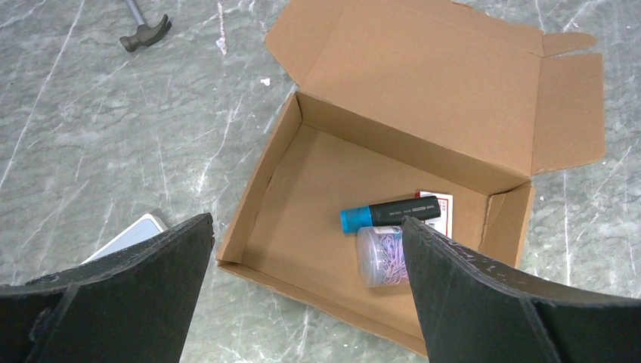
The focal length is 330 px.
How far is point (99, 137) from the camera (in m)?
0.38
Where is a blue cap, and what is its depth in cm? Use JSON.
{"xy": [354, 217], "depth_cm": 34.7}
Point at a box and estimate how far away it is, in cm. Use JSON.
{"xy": [444, 103], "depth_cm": 35.2}
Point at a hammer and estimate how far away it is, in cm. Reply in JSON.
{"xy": [147, 35], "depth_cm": 40.0}
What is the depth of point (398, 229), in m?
0.32
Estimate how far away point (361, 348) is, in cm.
33.4
